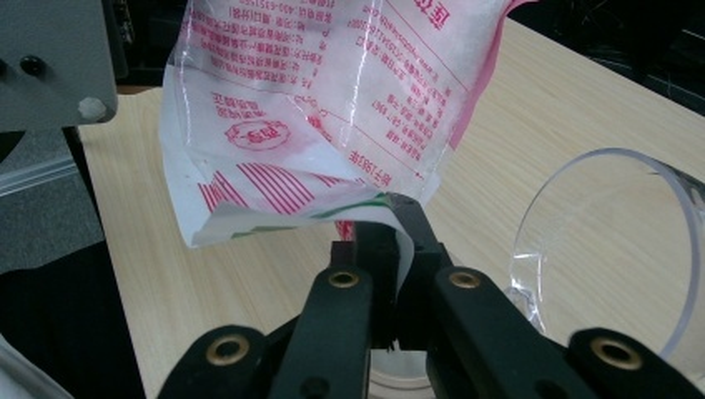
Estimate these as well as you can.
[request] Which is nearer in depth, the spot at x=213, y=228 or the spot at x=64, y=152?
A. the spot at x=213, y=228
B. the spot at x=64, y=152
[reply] A
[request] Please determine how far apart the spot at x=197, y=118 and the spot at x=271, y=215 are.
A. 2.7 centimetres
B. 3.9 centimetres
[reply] B
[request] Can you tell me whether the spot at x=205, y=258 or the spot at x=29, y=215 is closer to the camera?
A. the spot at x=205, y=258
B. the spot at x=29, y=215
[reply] A
